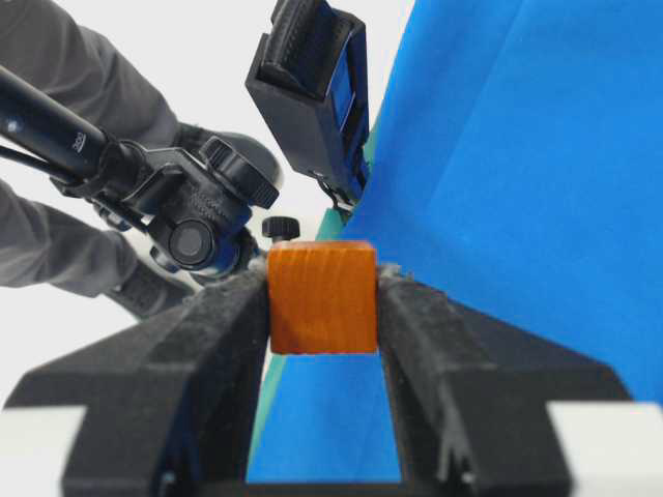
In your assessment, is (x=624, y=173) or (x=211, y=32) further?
(x=211, y=32)

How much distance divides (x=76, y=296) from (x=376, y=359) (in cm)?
121.2

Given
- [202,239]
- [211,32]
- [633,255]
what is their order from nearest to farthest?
[202,239]
[633,255]
[211,32]

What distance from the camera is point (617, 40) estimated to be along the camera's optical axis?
44.1 centimetres

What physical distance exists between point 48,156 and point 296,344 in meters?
0.17

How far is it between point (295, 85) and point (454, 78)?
10.49 inches

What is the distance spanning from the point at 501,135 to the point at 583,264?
0.10m

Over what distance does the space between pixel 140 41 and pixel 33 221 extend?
0.54 metres

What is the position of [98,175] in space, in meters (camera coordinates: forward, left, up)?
(0.294, 0.100, 0.036)

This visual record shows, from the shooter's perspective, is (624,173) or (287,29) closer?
(287,29)

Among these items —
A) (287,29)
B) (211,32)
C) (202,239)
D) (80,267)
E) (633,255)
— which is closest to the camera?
(287,29)

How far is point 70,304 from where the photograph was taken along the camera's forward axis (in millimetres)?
1490

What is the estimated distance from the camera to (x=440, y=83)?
453mm

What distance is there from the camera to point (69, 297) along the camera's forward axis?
4.899 feet

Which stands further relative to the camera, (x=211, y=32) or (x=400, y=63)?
(x=211, y=32)

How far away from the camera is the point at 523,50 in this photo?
17.74 inches

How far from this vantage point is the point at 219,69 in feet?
4.78

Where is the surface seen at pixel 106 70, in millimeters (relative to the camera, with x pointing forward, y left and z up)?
(1143, 376, 318)

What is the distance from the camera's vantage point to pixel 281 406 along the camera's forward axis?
43.7cm

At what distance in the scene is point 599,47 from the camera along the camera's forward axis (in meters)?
0.44

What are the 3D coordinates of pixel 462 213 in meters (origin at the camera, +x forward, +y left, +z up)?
(0.441, -0.089, 0.029)

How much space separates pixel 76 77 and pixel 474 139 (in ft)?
2.79

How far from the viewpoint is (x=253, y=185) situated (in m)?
0.32
